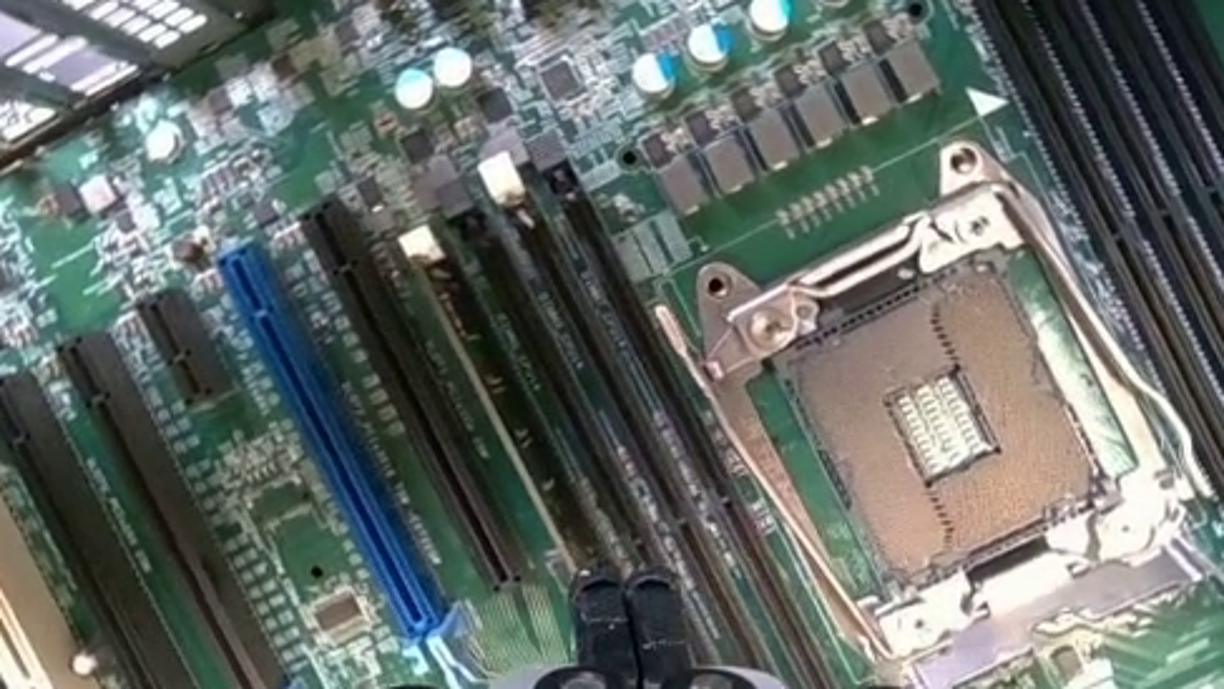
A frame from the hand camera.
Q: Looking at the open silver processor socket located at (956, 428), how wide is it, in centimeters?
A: Around 7.7 centimeters, I'd say.
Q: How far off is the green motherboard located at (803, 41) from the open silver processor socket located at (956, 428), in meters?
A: They're about 0.087 meters apart.
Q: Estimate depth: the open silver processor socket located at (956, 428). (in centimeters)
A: Roughly 20.6 centimeters.
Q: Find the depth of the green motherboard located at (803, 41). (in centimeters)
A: It's about 20.5 centimeters away.
